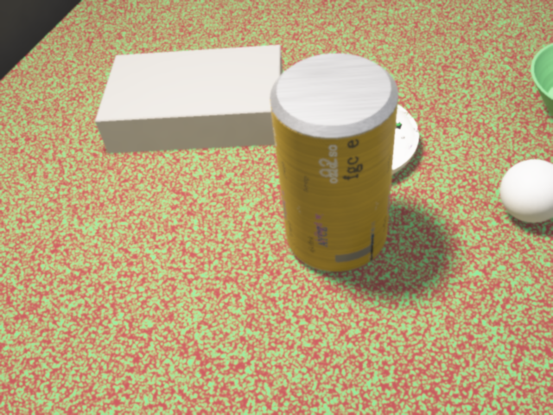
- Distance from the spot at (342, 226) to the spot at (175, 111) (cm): 17
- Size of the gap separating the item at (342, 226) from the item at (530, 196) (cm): 7
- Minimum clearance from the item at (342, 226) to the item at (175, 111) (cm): 6
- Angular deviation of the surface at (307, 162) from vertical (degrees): 0
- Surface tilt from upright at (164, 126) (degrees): 0
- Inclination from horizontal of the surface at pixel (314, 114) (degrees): 0
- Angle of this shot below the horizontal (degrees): 49
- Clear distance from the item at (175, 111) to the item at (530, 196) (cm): 16
